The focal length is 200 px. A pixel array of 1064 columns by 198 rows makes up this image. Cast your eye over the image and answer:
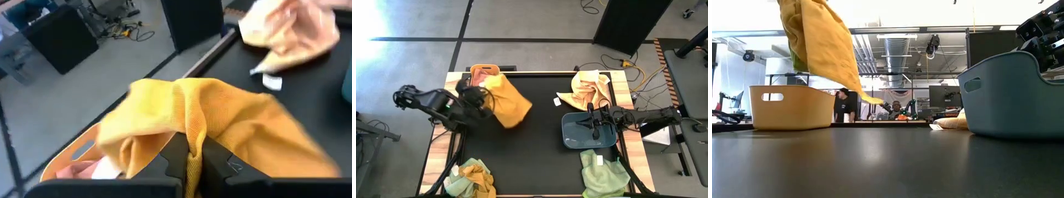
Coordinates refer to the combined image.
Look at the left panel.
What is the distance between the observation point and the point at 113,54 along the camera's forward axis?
2.446 m

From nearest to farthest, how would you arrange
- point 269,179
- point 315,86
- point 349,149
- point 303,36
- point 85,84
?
1. point 269,179
2. point 349,149
3. point 315,86
4. point 303,36
5. point 85,84

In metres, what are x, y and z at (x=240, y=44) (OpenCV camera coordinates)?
(0.209, -0.177, 0.657)

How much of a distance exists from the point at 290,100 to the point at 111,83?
1885mm

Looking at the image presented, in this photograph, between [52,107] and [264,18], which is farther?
[52,107]

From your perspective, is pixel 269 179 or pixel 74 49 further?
pixel 74 49

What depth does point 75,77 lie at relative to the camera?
92.52 inches

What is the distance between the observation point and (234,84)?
558 millimetres

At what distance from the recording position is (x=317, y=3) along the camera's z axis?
0.560m

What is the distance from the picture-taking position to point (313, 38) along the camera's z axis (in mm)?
556

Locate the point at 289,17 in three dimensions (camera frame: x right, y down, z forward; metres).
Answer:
(0.322, -0.231, 0.568)

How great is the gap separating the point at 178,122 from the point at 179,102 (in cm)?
1.3

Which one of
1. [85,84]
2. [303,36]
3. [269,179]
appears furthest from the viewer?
[85,84]

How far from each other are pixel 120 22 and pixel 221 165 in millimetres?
3250

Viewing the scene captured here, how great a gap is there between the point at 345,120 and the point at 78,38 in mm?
2630

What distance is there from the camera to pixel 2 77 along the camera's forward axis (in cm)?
288.6

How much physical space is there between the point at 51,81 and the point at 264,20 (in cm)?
260.3

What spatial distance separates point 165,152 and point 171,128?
0.026 m

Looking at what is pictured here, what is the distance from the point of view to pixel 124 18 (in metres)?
3.022

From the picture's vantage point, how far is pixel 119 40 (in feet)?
8.633

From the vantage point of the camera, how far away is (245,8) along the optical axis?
2.451 metres

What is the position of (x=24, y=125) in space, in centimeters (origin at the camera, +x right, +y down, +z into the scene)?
(-160.9, 27.6, 204.2)
